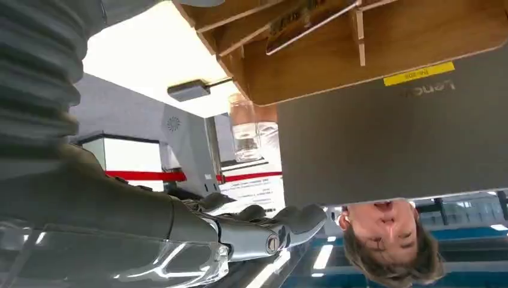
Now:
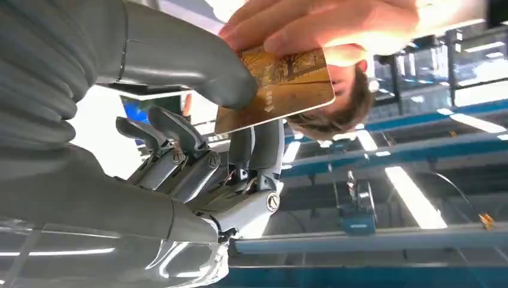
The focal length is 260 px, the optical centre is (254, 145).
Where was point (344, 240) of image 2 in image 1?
out of view
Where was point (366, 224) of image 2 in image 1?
out of view
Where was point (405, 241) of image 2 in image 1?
out of view
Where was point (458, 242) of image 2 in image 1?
out of view
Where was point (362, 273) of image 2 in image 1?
out of view
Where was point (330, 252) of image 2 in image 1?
out of view
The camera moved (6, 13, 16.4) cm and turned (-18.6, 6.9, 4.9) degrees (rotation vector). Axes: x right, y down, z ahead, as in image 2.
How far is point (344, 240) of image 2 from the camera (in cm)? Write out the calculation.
Same point in image 1: out of view, so can't triangulate
Estimated depth ≈ 212.3 cm
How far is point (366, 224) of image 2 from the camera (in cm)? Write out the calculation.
Same point in image 1: out of view, so can't triangulate
Estimated depth ≈ 189.1 cm
